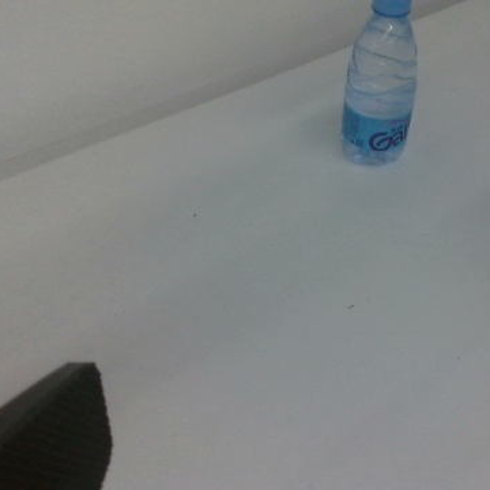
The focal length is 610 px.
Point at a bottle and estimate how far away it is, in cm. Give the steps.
Position in the image: (381, 89)
Opposite edges: (346, 78), (417, 85)
Span in the image = √((417 − 346)² + (85 − 78)²) = 71 px
Physical span ≈ 6.3 cm
Distance from the camera = focal length × physical span ÷ span in the image = 610 × 6.3 ÷ 71 = 54.1 cm
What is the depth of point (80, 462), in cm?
10.8
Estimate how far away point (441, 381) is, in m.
0.46
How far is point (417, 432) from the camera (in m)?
0.43
